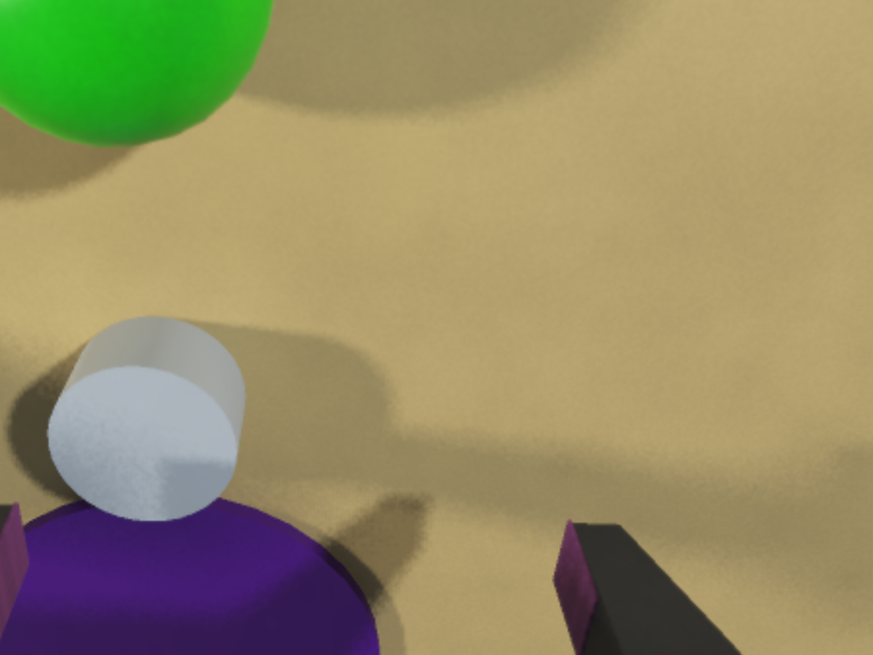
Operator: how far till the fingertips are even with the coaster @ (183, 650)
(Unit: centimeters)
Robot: 3
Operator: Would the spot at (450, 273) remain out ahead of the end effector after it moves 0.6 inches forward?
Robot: Yes.
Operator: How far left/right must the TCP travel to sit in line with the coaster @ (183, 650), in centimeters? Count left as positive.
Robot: +3
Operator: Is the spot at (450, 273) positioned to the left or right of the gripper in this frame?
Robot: right
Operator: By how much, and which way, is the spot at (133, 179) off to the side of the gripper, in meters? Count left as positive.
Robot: +0.03
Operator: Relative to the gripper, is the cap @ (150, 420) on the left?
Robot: Yes.
